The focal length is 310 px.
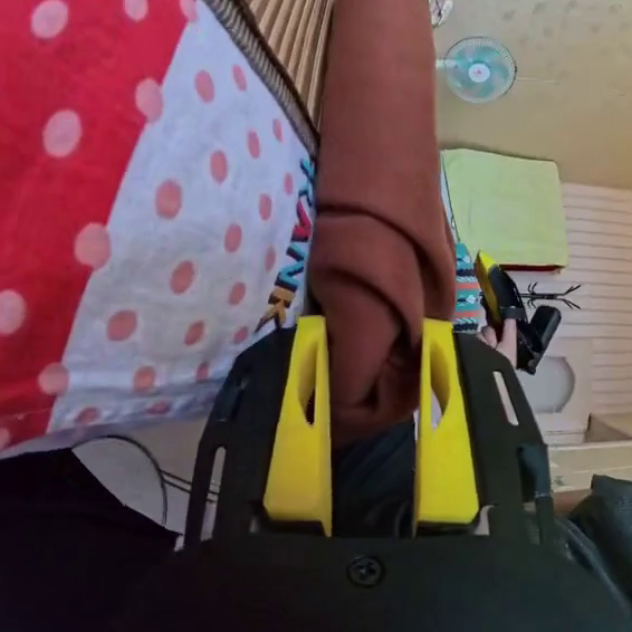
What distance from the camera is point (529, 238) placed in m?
2.251

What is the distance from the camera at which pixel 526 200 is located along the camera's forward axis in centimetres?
225.0

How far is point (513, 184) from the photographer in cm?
226.9

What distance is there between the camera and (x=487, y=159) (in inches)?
90.59

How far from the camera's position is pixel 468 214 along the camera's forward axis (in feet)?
7.675
